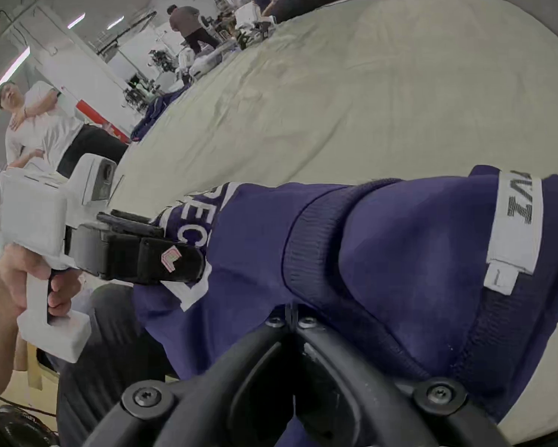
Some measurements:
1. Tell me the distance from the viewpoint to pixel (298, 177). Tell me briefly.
The camera is separated from pixel (298, 177) by 21.0cm.
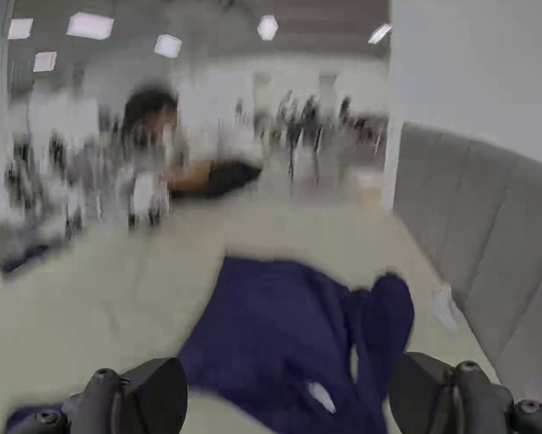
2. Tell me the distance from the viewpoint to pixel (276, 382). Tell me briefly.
The camera is separated from pixel (276, 382) by 36.7cm.
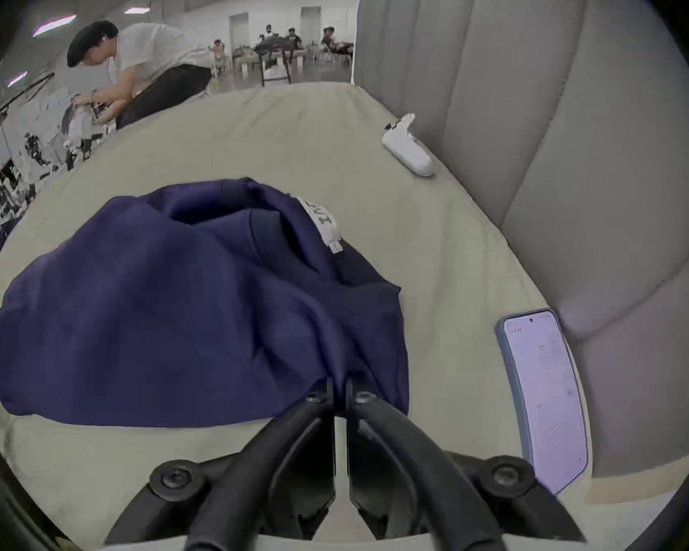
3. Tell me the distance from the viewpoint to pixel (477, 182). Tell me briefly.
The camera is separated from pixel (477, 182) by 25.5cm.
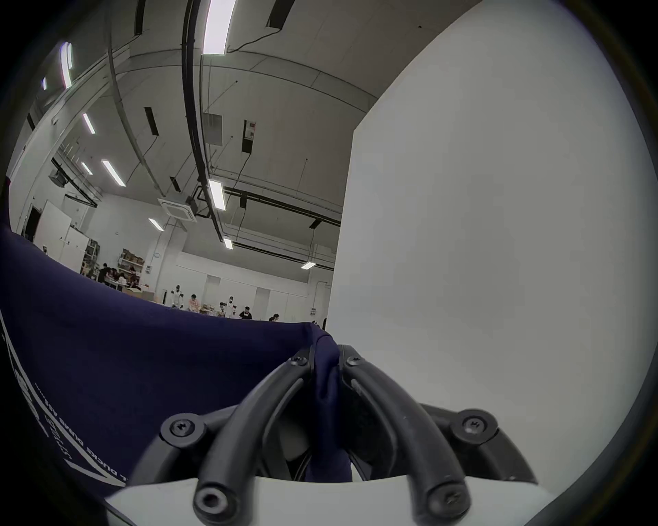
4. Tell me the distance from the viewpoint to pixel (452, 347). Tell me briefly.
The camera is separated from pixel (452, 347) by 37.5cm.
